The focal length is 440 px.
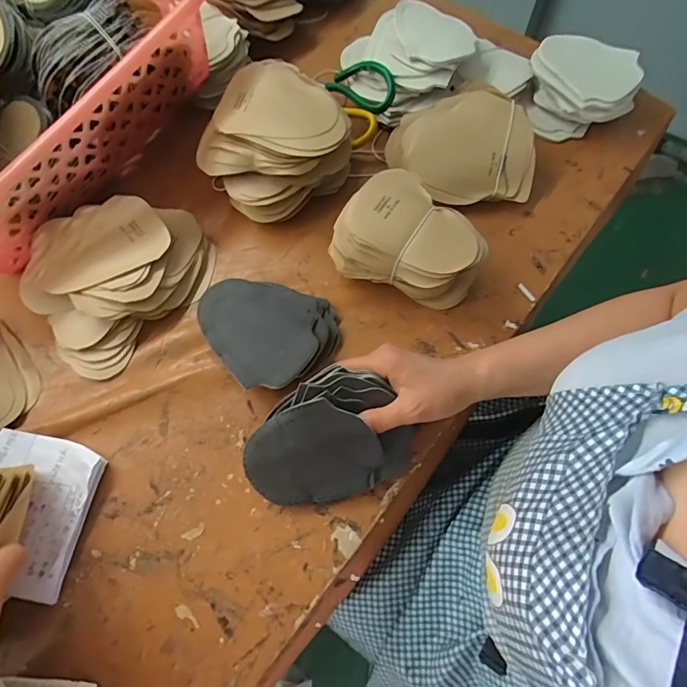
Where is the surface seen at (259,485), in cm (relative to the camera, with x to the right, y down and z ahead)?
(-7.5, 12.8, 39.3)

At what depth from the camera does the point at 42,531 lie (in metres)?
0.392

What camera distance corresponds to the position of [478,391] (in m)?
0.388

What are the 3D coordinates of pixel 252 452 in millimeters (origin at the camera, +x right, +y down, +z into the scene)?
(-80, 95, 384)

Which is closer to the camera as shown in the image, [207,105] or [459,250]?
[459,250]

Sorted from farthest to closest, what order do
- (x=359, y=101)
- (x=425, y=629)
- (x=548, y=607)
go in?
(x=359, y=101) → (x=425, y=629) → (x=548, y=607)

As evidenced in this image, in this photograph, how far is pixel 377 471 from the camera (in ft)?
1.314

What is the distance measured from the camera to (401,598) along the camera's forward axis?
0.455 meters

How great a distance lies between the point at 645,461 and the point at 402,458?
0.217m

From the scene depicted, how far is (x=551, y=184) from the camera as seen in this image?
1.703 feet

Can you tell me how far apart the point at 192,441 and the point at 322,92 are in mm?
386

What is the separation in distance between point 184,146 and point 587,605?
1.960 ft

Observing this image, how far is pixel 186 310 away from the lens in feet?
1.597

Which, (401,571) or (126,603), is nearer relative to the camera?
(126,603)

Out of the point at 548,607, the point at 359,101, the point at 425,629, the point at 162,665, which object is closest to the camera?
the point at 548,607

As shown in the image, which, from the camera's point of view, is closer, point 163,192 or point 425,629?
point 425,629

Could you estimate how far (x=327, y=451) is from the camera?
15.19 inches

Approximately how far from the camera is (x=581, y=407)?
29.1 centimetres

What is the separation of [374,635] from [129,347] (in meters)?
0.397

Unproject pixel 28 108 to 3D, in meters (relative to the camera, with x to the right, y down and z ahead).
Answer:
(-0.325, -0.243, 0.452)

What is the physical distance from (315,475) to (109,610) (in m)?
0.211

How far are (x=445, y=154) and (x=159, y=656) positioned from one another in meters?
0.558

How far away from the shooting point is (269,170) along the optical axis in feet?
1.537
